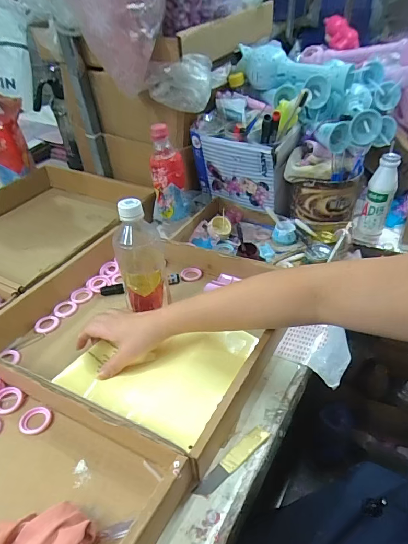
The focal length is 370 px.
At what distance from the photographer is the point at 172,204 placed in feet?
2.375

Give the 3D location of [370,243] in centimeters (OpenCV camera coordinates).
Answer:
(33.1, -4.8, 73.4)

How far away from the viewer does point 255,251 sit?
2.245 ft

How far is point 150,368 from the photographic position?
1.606ft

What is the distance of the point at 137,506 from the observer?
345mm

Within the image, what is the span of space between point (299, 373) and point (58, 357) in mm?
344

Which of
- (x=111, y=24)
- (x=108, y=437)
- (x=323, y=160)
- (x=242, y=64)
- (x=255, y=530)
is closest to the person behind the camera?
(x=108, y=437)

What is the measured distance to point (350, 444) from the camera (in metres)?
1.076

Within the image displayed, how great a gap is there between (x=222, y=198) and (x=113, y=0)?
1.157ft

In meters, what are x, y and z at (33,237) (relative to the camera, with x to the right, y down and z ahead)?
(-0.350, -0.061, 0.795)

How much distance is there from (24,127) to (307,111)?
2.714 ft

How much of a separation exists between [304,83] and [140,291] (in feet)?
1.631

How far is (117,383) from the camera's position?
0.481 meters

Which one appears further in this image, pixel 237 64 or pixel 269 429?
pixel 237 64

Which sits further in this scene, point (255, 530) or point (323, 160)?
point (323, 160)

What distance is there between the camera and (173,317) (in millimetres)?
469

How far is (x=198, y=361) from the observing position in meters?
0.482

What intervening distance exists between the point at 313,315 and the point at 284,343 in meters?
0.120

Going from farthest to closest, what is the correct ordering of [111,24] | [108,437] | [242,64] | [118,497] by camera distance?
[242,64] > [111,24] > [108,437] > [118,497]

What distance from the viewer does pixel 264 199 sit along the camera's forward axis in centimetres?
75.0

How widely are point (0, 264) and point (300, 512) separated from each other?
0.681 metres

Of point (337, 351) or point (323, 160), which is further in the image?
point (323, 160)

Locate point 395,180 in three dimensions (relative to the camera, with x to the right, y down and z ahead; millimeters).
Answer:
(348, -158, 687)
